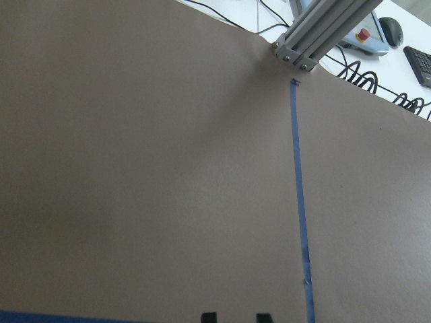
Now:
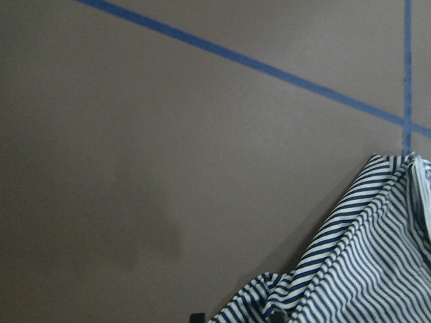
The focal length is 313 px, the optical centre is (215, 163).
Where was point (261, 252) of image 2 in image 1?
out of view
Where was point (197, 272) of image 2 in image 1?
out of view
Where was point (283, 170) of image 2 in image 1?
out of view
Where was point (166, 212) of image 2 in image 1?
out of view
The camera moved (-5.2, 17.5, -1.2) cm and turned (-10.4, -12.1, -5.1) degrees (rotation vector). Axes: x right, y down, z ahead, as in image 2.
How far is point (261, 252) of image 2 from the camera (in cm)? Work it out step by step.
In image 1: out of view, so can't triangulate
Depth by eye ≈ 25.1 cm
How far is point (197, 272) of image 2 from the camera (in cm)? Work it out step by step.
In image 1: out of view, so can't triangulate
Depth by eye ≈ 23.2 cm
